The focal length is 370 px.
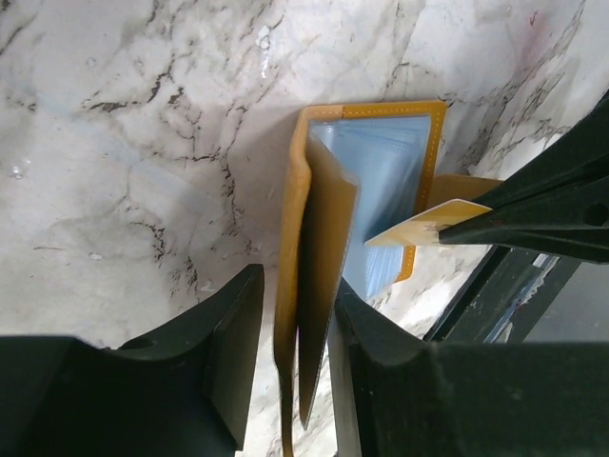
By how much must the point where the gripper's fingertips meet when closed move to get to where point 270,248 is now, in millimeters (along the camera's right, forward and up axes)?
(-10, 22, 12)

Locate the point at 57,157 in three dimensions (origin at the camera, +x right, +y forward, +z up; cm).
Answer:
(-7.8, 11.6, 2.4)

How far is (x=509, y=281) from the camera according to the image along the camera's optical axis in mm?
305

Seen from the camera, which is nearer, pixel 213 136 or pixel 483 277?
pixel 213 136

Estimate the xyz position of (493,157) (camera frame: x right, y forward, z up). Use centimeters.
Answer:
(11.4, 22.7, 4.6)

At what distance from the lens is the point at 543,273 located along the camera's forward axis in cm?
32.7

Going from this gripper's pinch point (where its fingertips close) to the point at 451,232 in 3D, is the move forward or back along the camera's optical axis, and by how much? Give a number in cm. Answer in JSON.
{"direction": "forward", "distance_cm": 4.0}

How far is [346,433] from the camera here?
2.58 inches

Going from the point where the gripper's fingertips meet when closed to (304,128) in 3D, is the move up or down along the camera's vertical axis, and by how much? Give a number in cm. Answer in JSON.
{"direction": "up", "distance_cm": 5.8}

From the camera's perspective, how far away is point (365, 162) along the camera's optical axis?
16.7 cm

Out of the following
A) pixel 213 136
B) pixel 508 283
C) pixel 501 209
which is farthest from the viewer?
pixel 508 283

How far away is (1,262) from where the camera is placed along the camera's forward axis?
119 mm

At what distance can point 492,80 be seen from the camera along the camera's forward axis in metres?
0.20

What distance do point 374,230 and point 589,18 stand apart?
0.19 metres

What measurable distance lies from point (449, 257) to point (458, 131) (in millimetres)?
85

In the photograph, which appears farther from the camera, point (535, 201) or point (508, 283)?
point (508, 283)

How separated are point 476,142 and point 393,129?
0.07 meters

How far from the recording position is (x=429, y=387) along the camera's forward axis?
3.1cm

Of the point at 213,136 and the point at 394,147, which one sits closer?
the point at 213,136

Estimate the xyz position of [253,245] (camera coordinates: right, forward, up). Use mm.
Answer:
(-24, 165, -5)

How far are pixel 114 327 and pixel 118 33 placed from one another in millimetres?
107

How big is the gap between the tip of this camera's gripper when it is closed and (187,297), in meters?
0.05

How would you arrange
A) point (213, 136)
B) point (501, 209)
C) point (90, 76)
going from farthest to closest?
point (501, 209) → point (213, 136) → point (90, 76)

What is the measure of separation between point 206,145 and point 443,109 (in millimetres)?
118

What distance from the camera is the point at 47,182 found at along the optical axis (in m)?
0.12

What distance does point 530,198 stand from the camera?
0.506 feet

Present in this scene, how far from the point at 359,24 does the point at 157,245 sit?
0.388 feet
